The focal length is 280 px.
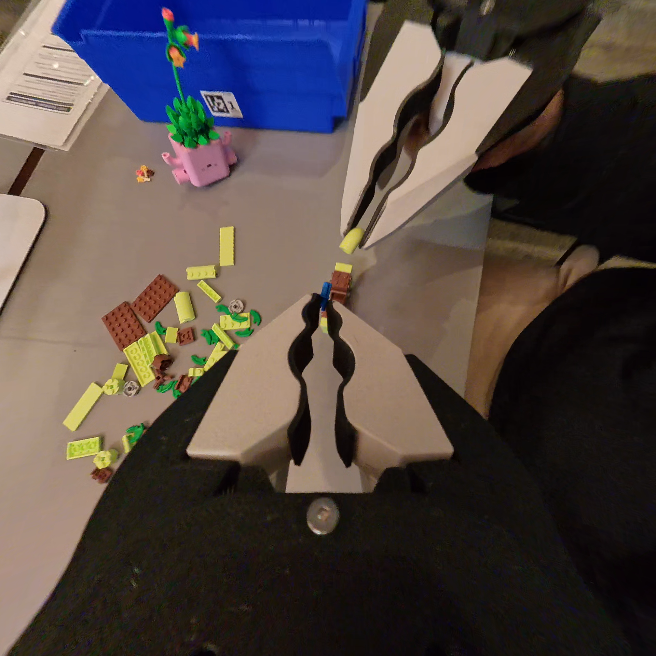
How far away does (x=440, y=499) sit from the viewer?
5.6 centimetres

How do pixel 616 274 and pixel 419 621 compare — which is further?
pixel 616 274

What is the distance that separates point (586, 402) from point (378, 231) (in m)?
0.191

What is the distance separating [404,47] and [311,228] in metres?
0.191

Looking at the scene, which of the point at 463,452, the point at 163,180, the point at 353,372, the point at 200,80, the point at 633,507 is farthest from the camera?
the point at 163,180

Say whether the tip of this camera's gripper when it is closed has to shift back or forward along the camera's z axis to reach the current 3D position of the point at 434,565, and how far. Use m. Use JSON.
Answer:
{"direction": "back", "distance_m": 0.108}

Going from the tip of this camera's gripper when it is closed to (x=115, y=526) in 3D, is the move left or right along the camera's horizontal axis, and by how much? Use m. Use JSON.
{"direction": "left", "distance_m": 0.040}

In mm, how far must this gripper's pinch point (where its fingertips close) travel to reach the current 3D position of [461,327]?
179

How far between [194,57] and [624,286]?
469 mm

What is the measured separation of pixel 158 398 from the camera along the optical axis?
283 mm

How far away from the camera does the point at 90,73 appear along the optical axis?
15.78 inches

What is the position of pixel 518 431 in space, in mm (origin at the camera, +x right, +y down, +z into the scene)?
(153, 83, 221)

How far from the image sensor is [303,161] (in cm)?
33.5

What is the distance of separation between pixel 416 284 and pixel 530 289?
0.471 feet

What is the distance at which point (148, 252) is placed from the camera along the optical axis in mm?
324

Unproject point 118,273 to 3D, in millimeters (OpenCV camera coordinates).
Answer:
(-244, -64, 321)

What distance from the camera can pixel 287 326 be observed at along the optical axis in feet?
0.358

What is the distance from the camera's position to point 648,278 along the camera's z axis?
25.5 cm

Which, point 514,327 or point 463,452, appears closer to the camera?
point 463,452

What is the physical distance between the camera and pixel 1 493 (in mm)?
274

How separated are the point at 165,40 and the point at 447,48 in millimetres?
278

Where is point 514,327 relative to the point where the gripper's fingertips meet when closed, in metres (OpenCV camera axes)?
(0.203, 0.013, 0.147)

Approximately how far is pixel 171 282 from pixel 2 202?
27.0 cm

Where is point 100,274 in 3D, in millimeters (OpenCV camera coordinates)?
(-266, -63, 323)

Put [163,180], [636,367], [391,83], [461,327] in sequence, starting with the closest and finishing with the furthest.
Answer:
[391,83]
[636,367]
[461,327]
[163,180]

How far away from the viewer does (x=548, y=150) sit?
204 mm

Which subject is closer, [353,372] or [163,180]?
[353,372]
